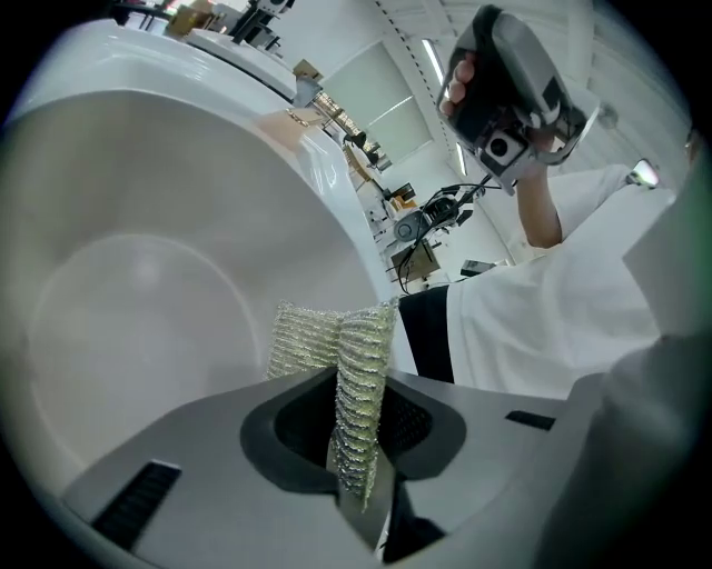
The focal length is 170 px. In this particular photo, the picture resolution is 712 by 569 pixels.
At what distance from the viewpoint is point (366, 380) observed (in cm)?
8.2

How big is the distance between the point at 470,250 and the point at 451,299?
15.630 ft

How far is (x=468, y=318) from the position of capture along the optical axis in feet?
0.798

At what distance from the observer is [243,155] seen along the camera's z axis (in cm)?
8.9

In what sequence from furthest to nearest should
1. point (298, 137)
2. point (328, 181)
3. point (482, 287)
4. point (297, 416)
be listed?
point (482, 287)
point (328, 181)
point (298, 137)
point (297, 416)

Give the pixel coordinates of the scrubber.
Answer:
[333, 357]

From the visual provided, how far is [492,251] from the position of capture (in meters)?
3.690

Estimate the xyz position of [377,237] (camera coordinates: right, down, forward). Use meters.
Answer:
(0.512, -0.912, 3.125)

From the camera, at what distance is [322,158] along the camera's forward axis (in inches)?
7.67

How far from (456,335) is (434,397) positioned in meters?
0.234

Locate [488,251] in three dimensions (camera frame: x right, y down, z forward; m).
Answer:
(3.708, -0.888, 3.723)

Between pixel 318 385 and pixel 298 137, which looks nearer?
pixel 318 385

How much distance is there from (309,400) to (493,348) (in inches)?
10.65

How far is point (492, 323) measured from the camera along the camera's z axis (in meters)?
0.214

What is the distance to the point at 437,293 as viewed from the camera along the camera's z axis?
0.305m

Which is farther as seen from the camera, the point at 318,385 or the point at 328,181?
the point at 328,181

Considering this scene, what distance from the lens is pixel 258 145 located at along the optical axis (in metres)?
0.090
